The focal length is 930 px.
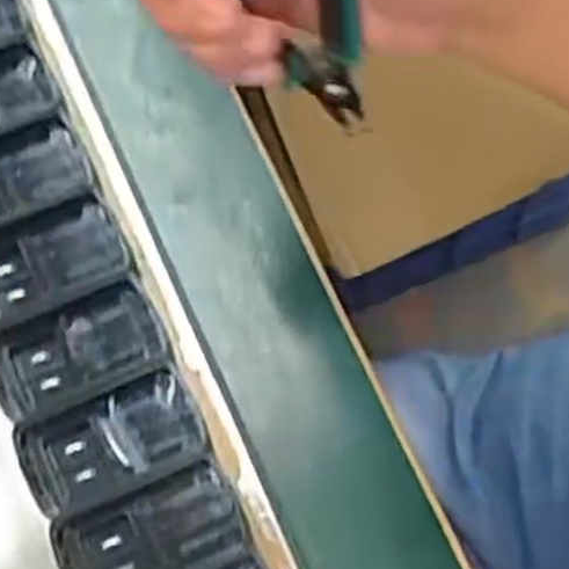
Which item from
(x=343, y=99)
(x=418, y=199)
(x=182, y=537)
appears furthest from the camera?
(x=418, y=199)

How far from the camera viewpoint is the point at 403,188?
638 millimetres

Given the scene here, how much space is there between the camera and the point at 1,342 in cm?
41.0

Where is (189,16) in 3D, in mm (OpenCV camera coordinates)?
(-30, -89, 335)

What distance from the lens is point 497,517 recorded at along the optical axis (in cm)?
59.0

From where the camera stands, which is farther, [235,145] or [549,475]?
[549,475]

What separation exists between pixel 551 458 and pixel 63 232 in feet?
1.096

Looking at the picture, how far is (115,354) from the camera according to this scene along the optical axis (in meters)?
0.403

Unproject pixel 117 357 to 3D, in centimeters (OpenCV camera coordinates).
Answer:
(-6.9, 3.2, 40.3)

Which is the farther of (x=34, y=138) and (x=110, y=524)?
(x=34, y=138)

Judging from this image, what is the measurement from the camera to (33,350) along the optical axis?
1.348 feet

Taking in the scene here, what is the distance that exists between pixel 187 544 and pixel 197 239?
16.7cm

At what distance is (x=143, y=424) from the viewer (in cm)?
38.9

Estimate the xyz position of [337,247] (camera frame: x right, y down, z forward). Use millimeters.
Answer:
(38, -25, 649)

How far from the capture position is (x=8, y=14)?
472mm

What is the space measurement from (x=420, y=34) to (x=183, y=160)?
0.542ft

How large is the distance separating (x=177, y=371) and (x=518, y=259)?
2.784ft

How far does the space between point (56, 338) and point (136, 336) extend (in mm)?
35

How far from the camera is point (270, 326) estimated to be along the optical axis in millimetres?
481

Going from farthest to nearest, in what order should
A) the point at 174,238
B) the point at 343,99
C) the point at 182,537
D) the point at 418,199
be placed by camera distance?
the point at 418,199, the point at 174,238, the point at 343,99, the point at 182,537

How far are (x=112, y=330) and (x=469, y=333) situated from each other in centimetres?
84.0

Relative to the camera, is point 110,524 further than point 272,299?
No

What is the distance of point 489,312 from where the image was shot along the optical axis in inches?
46.44
